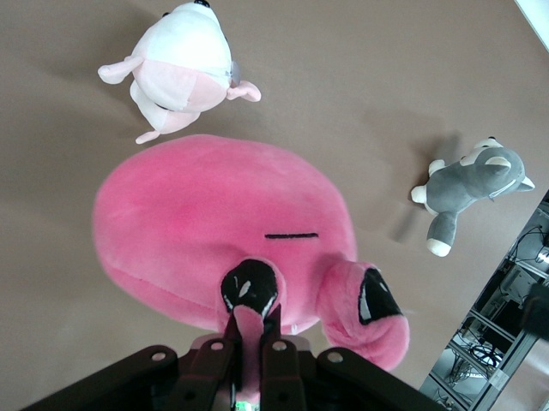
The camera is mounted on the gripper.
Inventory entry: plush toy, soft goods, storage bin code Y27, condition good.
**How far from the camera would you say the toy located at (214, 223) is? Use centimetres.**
Roughly 18.1 cm.

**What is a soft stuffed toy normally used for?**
It is normally used for play, cuddling or decoration.

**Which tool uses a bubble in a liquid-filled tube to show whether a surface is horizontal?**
A spirit level uses a bubble in a liquid-filled tube to show this.

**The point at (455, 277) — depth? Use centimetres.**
Looks like 95.1 cm.

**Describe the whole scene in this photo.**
A black gripper reaches in from the bottom edge and is at a large pink plush toy on a plain beige surface. Two smaller plush toys, one white and pale pink and one grey and white, lie further away. Metal framework and some cables can be seen at the lower right.

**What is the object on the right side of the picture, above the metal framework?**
A grey and white plush toy

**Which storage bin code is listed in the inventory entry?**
The listed storage bin code is Y27.

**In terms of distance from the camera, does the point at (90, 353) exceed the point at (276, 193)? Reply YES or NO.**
YES

